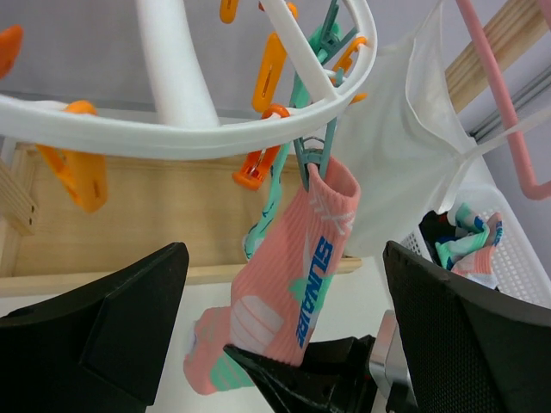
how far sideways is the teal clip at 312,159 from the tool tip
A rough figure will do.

About 2 cm right.

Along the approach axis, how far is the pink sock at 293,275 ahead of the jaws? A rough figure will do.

4 cm more.

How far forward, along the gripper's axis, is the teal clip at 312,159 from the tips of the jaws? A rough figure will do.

7 cm in the pointing direction.

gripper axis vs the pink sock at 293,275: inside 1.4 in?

No.

